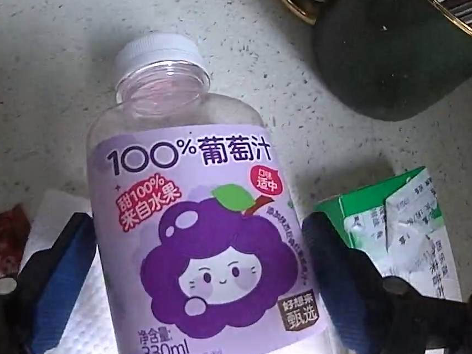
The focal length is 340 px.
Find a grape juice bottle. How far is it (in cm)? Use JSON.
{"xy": [202, 254], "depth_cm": 7.8}
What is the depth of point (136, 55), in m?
0.123
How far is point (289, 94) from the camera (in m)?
0.172
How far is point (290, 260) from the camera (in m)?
0.083
